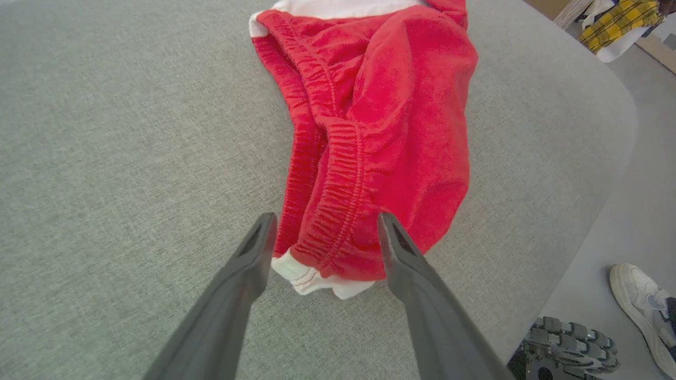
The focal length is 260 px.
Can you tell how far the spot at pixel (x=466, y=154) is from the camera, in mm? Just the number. 149
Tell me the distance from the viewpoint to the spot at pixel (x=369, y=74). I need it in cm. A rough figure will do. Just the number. 15
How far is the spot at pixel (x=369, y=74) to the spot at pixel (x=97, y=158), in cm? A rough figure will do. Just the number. 16
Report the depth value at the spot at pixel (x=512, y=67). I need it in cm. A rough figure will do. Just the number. 27
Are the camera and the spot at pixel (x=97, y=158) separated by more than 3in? yes
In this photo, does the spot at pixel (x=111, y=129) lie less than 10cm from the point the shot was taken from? no
